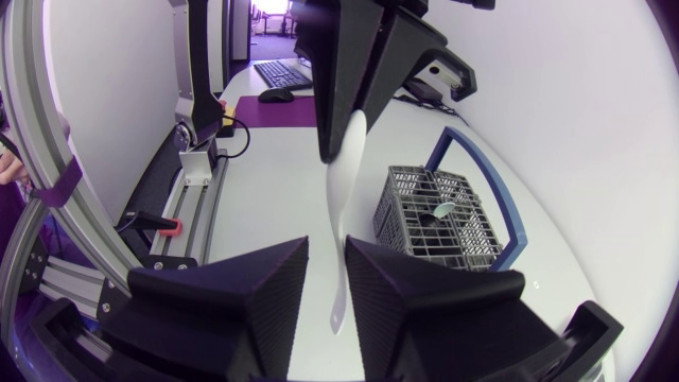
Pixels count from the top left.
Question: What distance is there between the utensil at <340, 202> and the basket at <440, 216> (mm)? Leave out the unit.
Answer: 242

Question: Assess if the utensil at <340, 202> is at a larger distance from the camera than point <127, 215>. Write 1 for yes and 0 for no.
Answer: 0

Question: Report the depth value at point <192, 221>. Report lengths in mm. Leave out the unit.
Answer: 334

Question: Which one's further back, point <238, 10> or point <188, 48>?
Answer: point <238, 10>

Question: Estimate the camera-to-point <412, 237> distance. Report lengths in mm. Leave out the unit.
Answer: 265

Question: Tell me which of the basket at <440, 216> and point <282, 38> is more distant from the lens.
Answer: point <282, 38>

